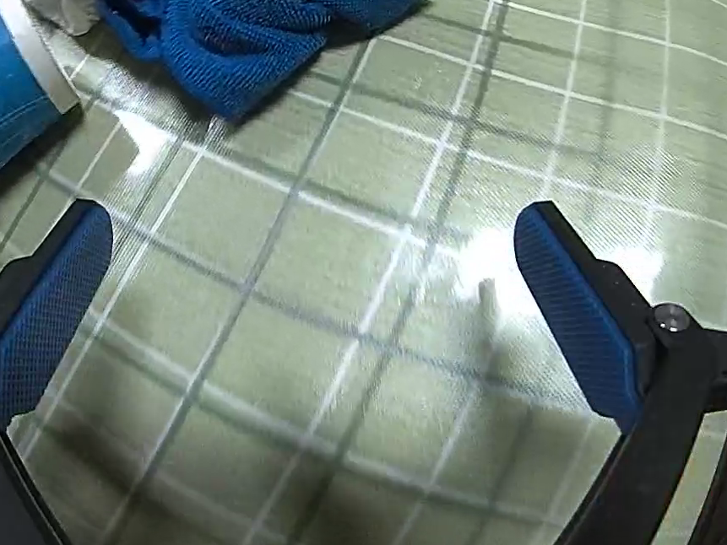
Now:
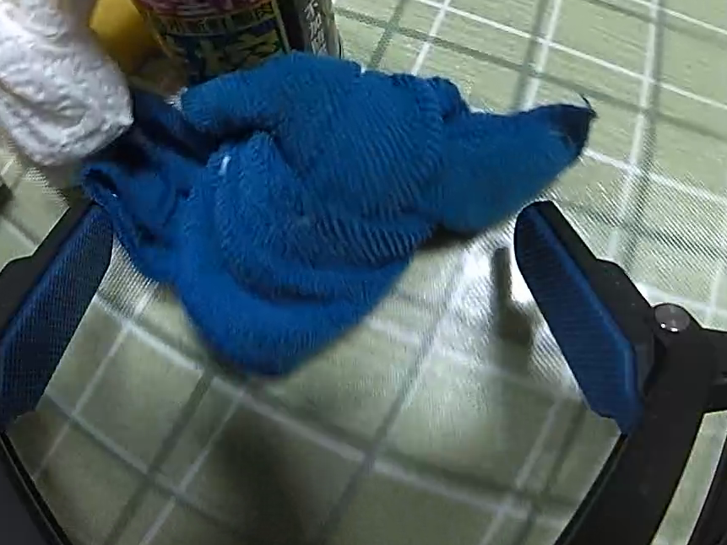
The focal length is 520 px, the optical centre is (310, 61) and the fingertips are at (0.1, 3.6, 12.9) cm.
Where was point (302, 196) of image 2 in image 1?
out of view
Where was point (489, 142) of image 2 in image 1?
out of view
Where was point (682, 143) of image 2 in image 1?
out of view
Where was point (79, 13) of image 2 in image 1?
out of view
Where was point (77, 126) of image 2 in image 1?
out of view
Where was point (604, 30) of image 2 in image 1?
out of view
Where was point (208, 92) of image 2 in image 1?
out of view
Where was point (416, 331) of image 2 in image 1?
[329, 98]
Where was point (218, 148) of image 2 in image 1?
out of view
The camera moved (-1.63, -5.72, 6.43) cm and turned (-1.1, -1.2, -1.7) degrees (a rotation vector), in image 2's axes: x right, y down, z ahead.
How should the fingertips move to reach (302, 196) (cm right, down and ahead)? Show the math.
Same point in image 1: out of view, so can't triangulate
Estimated depth ≈ 9.6 cm
Right of the camera = (x - centre x) · depth / focal length = (302 - 310) · 9.6 / 520 = -0.1 cm
Down from the camera = (y - centre y) · depth / focal length = (196 - 61) · 9.6 / 520 = 2.5 cm
Offset = (right, down, depth) - fingertips = (-0.1, 2.5, 9.6) - (0.1, 3.6, 12.9) = (-0.2, -1.1, -3.3) cm
Would closing now pinch that exact spot? no
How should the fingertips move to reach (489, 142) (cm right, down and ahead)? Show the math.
Same point in image 1: out of view, so can't triangulate
Estimated depth ≈ 10.9 cm
Right of the camera ≈ 4.0 cm
Down from the camera ≈ 1.8 cm
Offset = (right, down, depth) - fingertips = (4.0, 1.8, 10.9) - (0.1, 3.6, 12.9) = (3.9, -1.8, -2.0) cm
Would closing now pinch that exact spot? no
